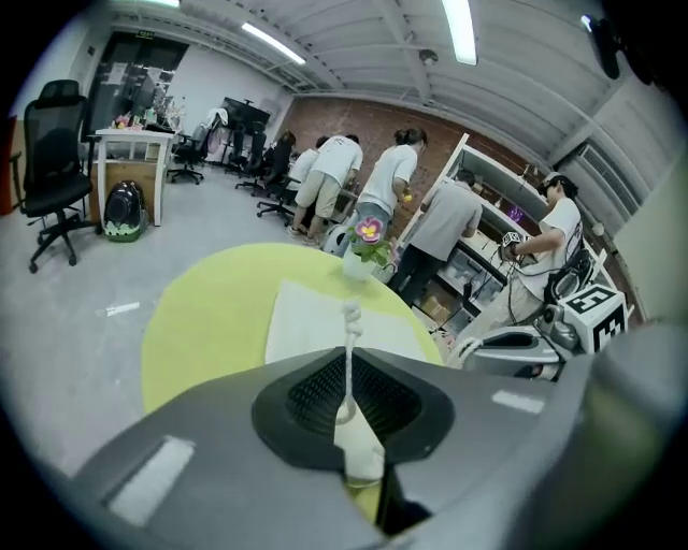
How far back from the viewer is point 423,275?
4.745ft

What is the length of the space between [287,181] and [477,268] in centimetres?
229.6

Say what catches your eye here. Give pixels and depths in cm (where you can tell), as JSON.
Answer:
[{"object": "white drawstring", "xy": [346, 360]}, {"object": "bag", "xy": [324, 321], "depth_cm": 23.7}]

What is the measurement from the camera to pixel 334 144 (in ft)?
4.810

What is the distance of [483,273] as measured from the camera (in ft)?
4.409

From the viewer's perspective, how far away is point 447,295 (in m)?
1.781

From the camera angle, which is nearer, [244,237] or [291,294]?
[291,294]

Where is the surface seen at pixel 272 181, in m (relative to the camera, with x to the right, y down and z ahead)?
(-0.953, -1.143, 1.809)

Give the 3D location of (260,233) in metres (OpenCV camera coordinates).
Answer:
(-0.951, -0.408, 1.637)

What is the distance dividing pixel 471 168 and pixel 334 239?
1.910 meters

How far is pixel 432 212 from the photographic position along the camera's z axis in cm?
121.3

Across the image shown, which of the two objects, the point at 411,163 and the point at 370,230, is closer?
the point at 370,230

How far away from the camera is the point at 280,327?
196mm

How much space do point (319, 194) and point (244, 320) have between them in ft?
5.631

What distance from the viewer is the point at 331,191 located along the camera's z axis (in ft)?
5.250

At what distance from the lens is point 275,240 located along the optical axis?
5.546ft

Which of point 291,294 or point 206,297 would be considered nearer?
point 206,297

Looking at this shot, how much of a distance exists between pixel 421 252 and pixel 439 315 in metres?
0.748
